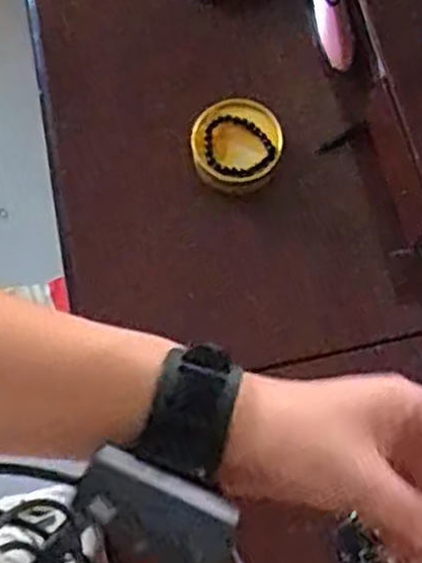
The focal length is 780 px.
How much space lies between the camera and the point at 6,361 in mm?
357

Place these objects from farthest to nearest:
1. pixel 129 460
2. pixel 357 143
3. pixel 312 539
pixel 357 143 → pixel 312 539 → pixel 129 460

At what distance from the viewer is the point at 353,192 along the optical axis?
76.5 centimetres

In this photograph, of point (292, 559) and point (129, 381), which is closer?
point (129, 381)

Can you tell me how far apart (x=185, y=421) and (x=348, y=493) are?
0.077 m

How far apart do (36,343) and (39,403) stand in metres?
0.032

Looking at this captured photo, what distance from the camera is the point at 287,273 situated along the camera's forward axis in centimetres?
80.6

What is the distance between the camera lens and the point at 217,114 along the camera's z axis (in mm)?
704

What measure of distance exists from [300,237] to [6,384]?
47.2cm

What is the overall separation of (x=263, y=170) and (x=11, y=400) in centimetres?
39.0

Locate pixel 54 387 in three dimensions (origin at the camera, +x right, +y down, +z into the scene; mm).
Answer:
(-71, 48, 369)

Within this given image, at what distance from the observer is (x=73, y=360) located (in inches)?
14.36

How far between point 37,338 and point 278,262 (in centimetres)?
46.9

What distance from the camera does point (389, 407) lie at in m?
0.366

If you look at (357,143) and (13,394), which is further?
(357,143)

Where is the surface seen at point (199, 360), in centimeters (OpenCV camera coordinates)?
(-0.5, 3.5, 36.3)

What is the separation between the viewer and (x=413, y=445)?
1.197 feet

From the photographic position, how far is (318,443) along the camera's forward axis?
0.352 metres

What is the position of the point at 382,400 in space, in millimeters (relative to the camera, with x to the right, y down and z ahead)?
(79, 54, 366)

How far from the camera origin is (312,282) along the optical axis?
31.77 inches

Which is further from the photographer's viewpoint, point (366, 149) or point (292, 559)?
point (366, 149)

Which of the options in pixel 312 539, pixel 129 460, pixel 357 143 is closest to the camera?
pixel 129 460

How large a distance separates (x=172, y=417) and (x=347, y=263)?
0.477 meters
